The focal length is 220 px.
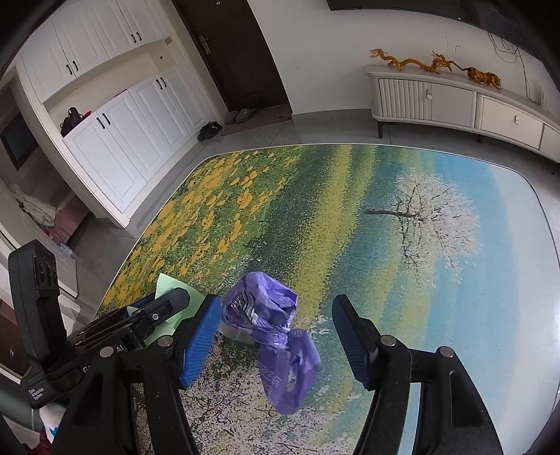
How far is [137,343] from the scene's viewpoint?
10.6 centimetres

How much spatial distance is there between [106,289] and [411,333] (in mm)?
1596

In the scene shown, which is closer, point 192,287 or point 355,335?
point 355,335

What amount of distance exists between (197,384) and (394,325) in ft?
0.52

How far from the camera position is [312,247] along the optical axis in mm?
188

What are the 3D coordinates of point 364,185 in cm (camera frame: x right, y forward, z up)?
(9.4, 21.1, 6.2)

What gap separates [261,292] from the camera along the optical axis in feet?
0.39

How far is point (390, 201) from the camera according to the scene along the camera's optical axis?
0.613 feet

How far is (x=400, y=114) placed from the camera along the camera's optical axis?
86.4 centimetres

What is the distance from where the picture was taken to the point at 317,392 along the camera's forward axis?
0.12 m

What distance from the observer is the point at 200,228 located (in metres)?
0.26

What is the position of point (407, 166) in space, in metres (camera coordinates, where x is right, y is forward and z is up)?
(0.153, 0.206, 0.091)

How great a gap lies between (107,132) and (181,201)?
160.5 centimetres

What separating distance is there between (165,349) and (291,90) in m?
1.64

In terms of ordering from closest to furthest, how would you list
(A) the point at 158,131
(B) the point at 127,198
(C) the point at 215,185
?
(C) the point at 215,185 < (B) the point at 127,198 < (A) the point at 158,131

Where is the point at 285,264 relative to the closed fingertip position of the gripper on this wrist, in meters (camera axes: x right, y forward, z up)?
(0.006, 0.058, 0.019)

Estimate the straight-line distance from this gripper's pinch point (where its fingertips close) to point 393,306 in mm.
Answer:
83

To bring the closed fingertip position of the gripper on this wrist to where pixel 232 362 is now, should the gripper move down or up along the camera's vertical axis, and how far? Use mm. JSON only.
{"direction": "down", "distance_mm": 56}

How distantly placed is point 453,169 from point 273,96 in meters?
2.17

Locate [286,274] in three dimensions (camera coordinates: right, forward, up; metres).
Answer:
(0.008, 0.181, -0.025)

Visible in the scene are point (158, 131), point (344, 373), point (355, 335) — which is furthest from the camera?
point (158, 131)

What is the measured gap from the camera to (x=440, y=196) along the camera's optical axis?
16.8 centimetres

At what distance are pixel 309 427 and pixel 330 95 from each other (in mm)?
1584

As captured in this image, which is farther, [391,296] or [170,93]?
[170,93]

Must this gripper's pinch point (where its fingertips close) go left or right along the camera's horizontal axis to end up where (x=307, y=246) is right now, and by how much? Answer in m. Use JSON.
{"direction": "right", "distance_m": 0.026}

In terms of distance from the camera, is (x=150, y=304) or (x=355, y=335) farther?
(x=150, y=304)

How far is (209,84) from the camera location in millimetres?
1784
